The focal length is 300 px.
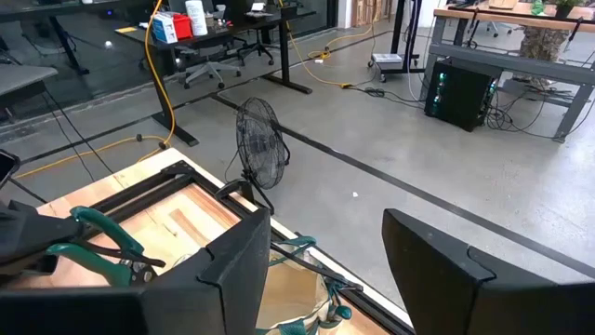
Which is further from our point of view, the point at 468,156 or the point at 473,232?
the point at 468,156

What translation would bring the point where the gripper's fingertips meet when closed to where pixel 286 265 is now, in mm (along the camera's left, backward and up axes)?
(32, -289, -111)

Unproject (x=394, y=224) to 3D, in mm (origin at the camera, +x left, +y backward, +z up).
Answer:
(-29, -95, -18)

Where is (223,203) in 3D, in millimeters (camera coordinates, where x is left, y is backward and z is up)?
(173, -652, -78)

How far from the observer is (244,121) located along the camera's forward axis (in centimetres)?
171.7

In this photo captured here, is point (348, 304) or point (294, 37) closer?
point (348, 304)

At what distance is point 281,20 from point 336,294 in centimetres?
277.0

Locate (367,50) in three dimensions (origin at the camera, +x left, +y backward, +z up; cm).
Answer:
(-93.9, -437.7, 169.9)

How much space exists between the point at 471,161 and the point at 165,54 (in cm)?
322.7

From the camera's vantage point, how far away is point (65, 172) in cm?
218.5

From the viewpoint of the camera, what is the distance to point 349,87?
11.021 feet

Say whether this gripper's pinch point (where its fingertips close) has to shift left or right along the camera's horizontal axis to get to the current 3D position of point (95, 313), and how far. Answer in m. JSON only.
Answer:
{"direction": "left", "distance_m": 0.035}

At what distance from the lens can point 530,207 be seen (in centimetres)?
178.3

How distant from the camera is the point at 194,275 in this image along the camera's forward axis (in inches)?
2.37

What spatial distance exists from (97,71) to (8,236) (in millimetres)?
3860

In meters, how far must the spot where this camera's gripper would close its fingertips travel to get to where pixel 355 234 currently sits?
1.632

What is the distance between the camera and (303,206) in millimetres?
1866

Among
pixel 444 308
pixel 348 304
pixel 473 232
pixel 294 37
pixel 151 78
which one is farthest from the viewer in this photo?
pixel 294 37

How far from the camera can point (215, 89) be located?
3372mm

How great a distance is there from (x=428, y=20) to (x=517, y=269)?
14.694 ft

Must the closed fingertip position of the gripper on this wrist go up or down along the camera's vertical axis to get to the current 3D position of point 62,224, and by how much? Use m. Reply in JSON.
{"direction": "down", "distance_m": 0.027}

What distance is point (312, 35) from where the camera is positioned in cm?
510.2

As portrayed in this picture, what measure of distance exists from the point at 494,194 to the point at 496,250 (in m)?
0.479

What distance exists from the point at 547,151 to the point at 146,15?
399.8 centimetres

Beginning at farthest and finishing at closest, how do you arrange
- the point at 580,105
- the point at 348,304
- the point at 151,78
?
the point at 151,78 → the point at 580,105 → the point at 348,304

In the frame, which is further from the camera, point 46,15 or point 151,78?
point 151,78

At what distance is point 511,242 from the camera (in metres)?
1.586
